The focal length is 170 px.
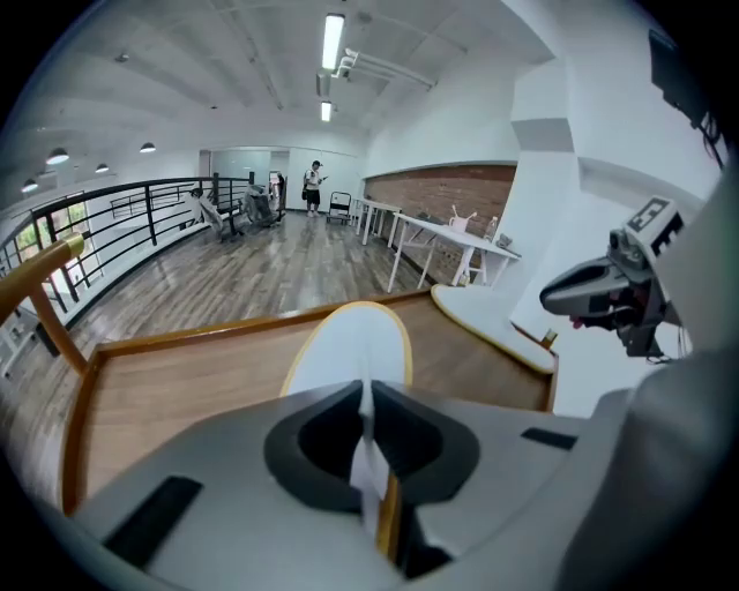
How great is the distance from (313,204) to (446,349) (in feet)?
18.404

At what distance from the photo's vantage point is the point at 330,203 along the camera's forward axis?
4104 mm

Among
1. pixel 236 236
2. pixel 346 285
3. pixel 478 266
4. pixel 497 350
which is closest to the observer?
pixel 497 350

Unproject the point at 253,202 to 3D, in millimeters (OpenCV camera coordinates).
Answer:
(-2011, -1667, 2575)

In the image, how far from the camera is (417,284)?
79.39 inches

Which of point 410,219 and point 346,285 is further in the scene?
point 346,285

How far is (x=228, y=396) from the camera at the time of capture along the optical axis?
116mm

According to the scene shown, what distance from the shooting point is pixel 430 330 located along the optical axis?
0.255 metres

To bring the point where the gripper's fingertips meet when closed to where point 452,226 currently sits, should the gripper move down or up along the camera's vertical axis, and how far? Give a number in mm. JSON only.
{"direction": "up", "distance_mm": 473}

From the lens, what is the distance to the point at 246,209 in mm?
2713

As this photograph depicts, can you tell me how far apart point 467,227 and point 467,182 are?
0.493 metres

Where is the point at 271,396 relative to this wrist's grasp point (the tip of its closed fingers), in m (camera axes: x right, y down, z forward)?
(-0.091, 0.037, 0.021)

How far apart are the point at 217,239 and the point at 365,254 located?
225.3 centimetres

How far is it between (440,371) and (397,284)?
5.715ft

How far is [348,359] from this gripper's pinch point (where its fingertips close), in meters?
0.027

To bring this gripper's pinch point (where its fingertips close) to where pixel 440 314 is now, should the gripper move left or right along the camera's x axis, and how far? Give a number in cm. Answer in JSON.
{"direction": "right", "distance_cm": 12.8}

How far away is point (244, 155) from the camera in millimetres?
3522

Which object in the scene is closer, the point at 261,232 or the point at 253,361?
the point at 253,361

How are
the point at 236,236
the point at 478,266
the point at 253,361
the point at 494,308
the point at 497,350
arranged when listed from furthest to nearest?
the point at 236,236, the point at 478,266, the point at 494,308, the point at 497,350, the point at 253,361

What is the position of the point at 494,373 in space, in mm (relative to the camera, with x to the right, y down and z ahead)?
(176, 107, 193)

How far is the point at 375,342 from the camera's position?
14.0 cm

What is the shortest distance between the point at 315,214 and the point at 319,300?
4.465 m

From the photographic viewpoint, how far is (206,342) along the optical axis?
149 millimetres

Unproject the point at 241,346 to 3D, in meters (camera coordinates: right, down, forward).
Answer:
(-0.135, 0.056, 0.162)

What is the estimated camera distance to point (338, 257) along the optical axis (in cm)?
227.6

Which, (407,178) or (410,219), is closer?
(410,219)

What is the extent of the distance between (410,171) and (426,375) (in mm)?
3244
